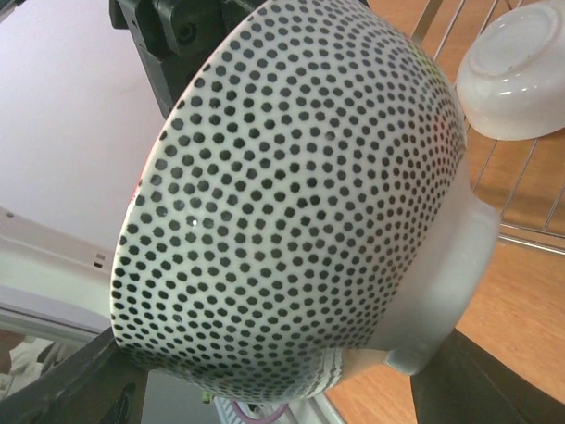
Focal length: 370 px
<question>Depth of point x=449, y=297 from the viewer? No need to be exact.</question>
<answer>3 in.</answer>
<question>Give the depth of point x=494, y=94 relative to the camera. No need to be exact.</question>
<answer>11 in.</answer>
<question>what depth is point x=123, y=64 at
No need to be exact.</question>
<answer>23 in.</answer>
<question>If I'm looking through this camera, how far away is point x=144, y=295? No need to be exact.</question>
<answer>3 in.</answer>
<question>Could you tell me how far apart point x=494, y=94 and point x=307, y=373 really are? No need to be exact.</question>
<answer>11 in.</answer>
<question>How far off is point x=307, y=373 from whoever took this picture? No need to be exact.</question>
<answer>3 in.</answer>
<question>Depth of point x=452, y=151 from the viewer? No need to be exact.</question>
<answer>3 in.</answer>
